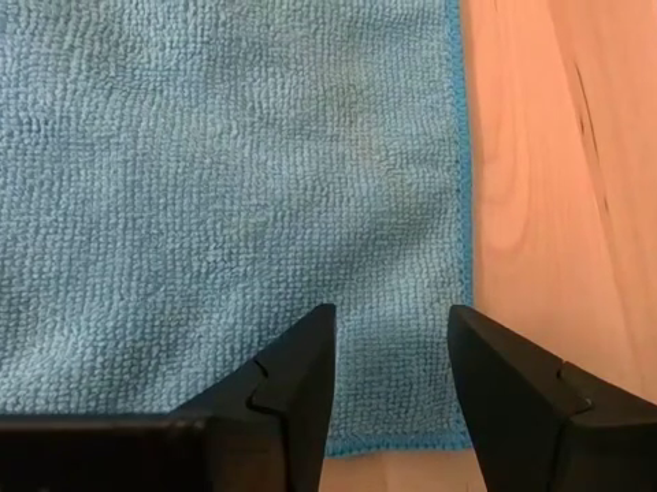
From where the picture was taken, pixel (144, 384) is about 10.7 cm away.
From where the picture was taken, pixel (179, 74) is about 12.2 cm away.
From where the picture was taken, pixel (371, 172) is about 12.8 cm away.
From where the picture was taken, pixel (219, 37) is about 12.6 cm away.
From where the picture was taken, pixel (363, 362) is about 11.7 cm away.
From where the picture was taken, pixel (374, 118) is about 13.1 cm away.
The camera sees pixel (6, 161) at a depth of 11.0 cm.
